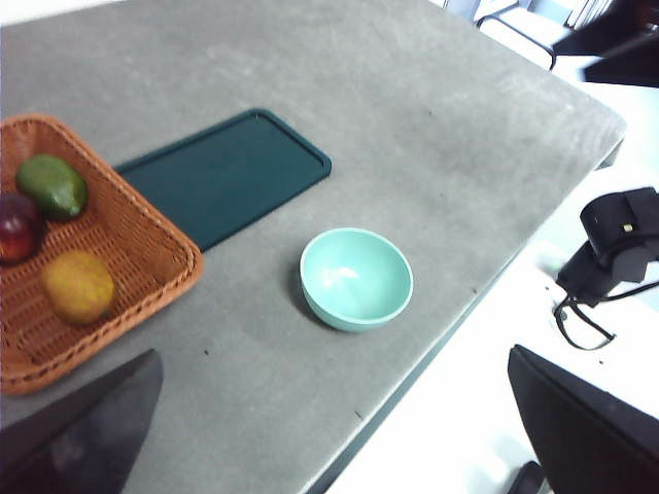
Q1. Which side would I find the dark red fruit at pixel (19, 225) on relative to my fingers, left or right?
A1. left

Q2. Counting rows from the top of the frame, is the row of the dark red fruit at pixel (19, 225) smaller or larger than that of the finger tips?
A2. smaller

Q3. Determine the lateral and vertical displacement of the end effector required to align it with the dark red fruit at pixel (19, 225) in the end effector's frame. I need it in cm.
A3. left: 29.5, down: 6.2

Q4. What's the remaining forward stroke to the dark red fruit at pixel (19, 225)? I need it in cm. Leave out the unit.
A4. 30.9

